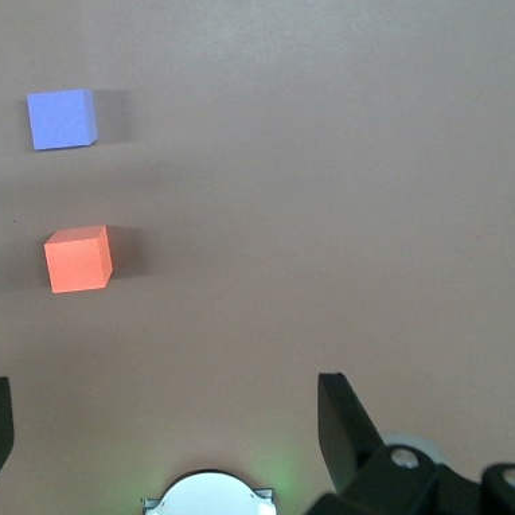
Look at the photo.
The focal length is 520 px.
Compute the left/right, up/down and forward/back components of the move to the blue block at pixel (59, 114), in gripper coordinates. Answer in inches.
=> Move 5.3 inches left, 3.9 inches up and 16.0 inches forward.
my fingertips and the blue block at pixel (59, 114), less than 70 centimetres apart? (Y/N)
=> Y
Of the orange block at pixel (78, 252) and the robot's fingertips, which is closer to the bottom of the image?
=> The robot's fingertips are closer to the bottom edge than the orange block at pixel (78, 252).
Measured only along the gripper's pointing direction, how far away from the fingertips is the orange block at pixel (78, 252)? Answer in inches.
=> The orange block at pixel (78, 252): 16.6 inches.
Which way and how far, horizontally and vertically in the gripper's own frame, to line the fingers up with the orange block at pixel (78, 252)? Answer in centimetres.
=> You'd move 12.2 centimetres left and 5.5 centimetres down.
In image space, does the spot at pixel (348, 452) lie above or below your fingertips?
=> In the photo, the spot at pixel (348, 452) is below the fingertips.
